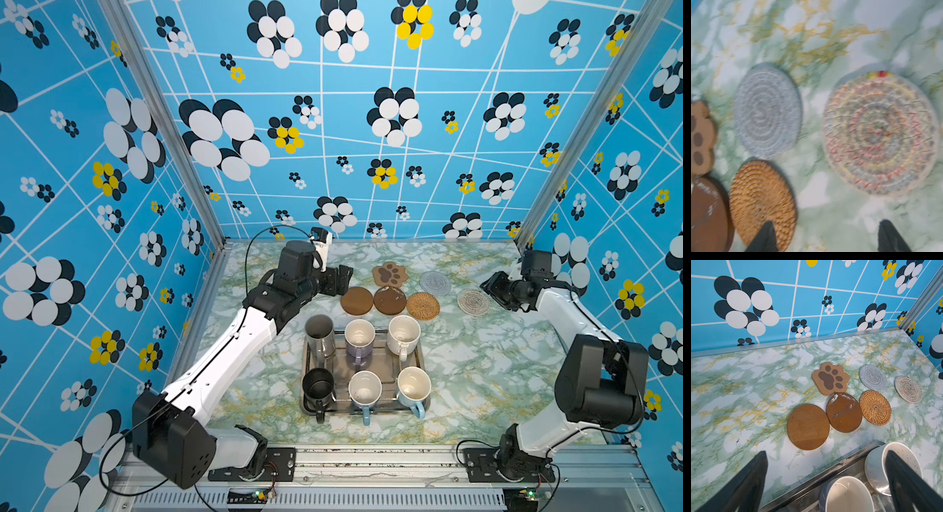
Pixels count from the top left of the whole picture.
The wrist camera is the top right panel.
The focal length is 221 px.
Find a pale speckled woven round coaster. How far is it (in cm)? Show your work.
Pixel: (880, 133)
Opposite edges: (867, 193), (892, 73)
Size in the image = √((892 - 867)² + (193 - 73)²) = 123 px
Actual size ≈ 10.4 cm
Distance = focal length × actual size / size in the image = 221 × 10.4 / 123 = 18.7 cm
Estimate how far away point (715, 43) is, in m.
0.320
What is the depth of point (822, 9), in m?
0.233
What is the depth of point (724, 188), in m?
0.306
